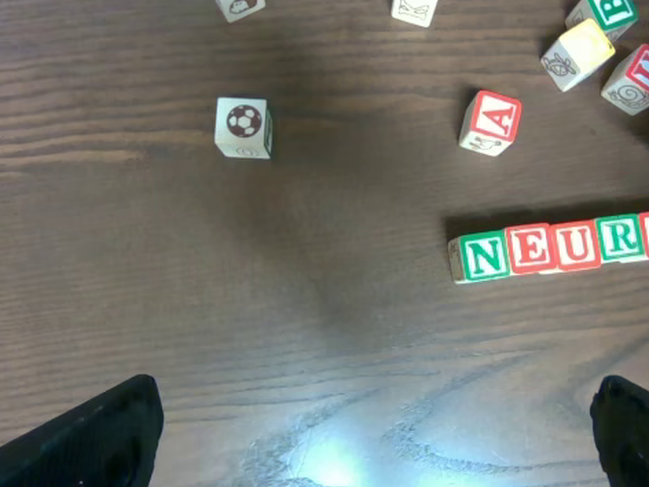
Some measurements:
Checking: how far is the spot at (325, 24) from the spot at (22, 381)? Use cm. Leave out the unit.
30.8
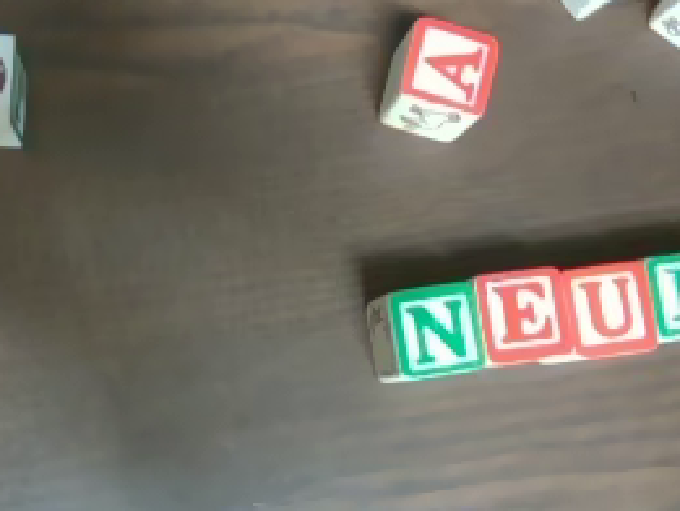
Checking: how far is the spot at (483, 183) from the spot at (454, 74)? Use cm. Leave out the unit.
4.8
